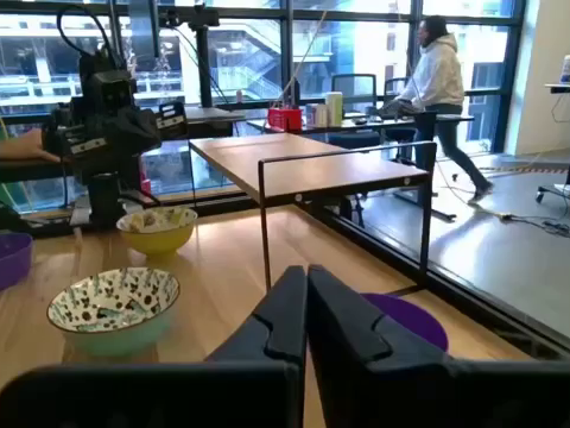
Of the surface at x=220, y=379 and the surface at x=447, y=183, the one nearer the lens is the surface at x=220, y=379.
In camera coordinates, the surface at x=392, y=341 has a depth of 2.5 in.
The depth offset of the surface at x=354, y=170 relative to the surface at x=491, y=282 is -63.6 in.
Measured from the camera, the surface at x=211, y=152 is 23.2 in away.
